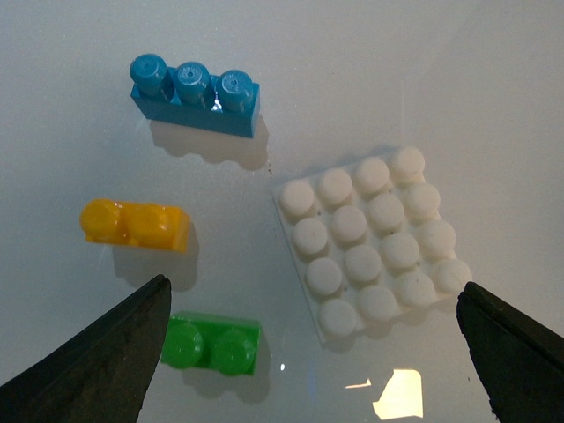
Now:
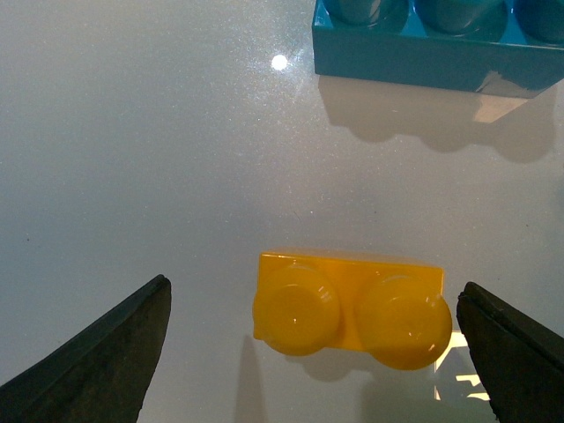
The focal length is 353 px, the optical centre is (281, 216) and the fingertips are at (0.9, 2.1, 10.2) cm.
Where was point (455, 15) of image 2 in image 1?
[192, 96]
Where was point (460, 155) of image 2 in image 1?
[221, 166]
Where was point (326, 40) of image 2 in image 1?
[140, 103]
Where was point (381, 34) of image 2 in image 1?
[162, 102]
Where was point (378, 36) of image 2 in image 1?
[162, 103]
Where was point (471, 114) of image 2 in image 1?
[225, 143]
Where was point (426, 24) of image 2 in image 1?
[181, 99]
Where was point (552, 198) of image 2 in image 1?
[264, 189]
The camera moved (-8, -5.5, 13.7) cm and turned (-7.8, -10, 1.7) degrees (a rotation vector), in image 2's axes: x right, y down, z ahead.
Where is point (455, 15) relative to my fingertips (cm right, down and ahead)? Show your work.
Same point in image 1: (192, 96)
Lens distortion: small
With the camera's turn undone = (192, 96) rotated by (7.8, 10, -1.7) degrees = (248, 46)
Disparity in x = 248 - 455 = -207 px
Pixels from centre = 248 - 281 = -33 px
Depth = (focal length * move right - pixels from centre * move ahead) / disparity = (353 * (-8) - (-33) * 13.7) / (-207) = (-2824 - (-452.1)) / (-207) = -2371.9 / (-207) = 11.5 cm
Right of the camera = (x - centre x) * depth / focal length = (455 - 281) * 11.5 / 353 = 5.7 cm
Down from the camera = (y - centre y) * depth / focal length = (15 - 216) * 11.5 / 353 = -6.5 cm
From the fingertips = (right, down, depth) - fingertips = (5.7, -6.5, 11.5) - (0.9, 2.1, 10.2) = (4.8, -8.6, 1.3) cm
Between the fingers? no
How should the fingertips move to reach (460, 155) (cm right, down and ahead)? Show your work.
Same point in image 1: (221, 166)
Lens distortion: small
With the camera's turn undone = (221, 166) rotated by (7.8, 10, -1.7) degrees = (280, 118)
Disparity in x = 280 - 460 = -180 px
Pixels from centre = 280 - 281 = -1 px
Depth = (focal length * move right - pixels from centre * move ahead) / disparity = (353 * (-8) - (-1) * 13.7) / (-180) = (-2824 - (-13.7)) / (-180) = -2810.3 / (-180) = 15.6 cm
Right of the camera = (x - centre x) * depth / focal length = (460 - 281) * 15.6 / 353 = 7.9 cm
Down from the camera = (y - centre y) * depth / focal length = (155 - 216) * 15.6 / 353 = -2.7 cm
From the fingertips = (right, down, depth) - fingertips = (7.9, -2.7, 15.6) - (0.9, 2.1, 10.2) = (7.0, -4.8, 5.4) cm
Between the fingers? no
